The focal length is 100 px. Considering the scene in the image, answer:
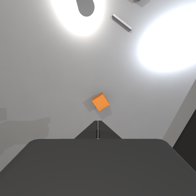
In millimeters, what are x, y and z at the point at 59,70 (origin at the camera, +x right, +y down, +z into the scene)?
(-113, -79, 291)

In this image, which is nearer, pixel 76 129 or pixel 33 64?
pixel 33 64

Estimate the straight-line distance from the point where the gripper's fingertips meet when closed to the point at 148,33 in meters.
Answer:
0.28

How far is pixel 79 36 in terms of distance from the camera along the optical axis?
270 millimetres

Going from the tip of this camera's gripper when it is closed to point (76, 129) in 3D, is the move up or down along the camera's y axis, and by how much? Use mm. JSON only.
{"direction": "down", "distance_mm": 68}

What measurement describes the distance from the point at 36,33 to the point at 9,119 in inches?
11.11

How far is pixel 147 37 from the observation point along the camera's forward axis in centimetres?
27.0

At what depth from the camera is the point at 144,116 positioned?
1.069 feet

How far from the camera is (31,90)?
12.04 inches

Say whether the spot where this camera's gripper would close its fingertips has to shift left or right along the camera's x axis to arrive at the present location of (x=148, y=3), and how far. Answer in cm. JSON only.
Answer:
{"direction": "right", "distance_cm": 12.7}

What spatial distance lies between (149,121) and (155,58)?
0.19m

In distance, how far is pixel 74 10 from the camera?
25.5 centimetres

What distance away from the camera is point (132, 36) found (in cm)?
26.9

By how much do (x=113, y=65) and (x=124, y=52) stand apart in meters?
0.04

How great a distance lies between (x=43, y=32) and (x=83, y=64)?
13.2 cm

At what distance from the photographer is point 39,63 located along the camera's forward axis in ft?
0.94

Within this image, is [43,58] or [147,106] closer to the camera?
[43,58]

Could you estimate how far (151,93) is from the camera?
1.009 feet

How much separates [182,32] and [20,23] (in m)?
0.43

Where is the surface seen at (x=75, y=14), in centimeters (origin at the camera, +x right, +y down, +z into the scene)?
(-5.8, -21.5, 25.7)

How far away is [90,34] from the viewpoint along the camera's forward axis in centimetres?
26.8

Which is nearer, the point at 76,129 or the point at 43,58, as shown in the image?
the point at 43,58

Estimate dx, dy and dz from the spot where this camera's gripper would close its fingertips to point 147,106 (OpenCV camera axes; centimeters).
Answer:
(15.8, -1.2, 16.9)

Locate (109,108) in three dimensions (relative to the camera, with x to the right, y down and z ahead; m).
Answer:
(0.036, 0.033, 0.319)

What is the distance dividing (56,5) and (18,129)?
390mm
